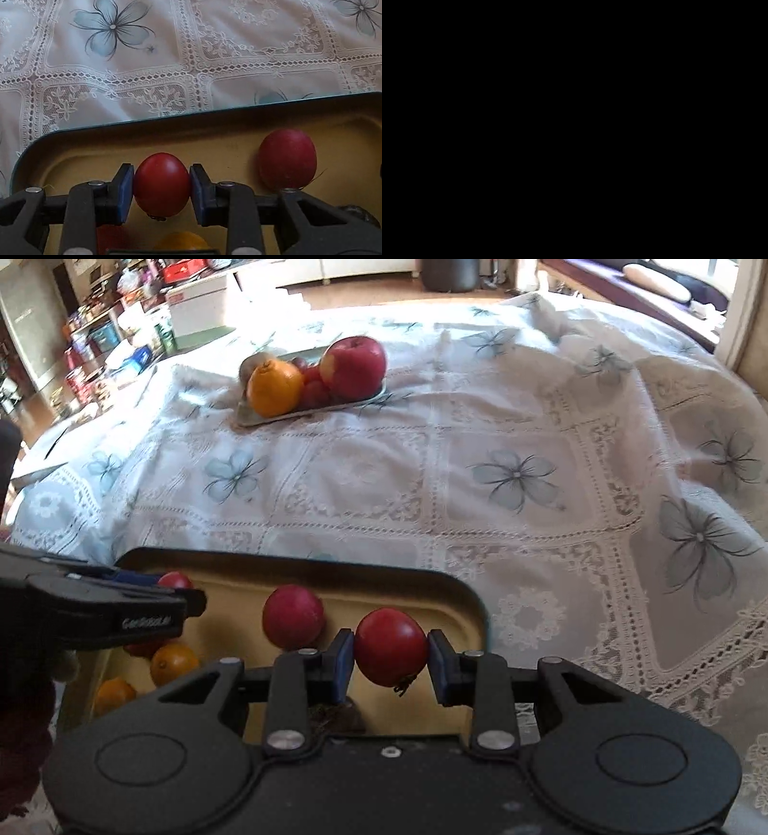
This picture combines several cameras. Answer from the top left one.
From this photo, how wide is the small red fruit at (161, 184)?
approximately 3 cm
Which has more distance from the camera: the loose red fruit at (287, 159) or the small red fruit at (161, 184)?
the loose red fruit
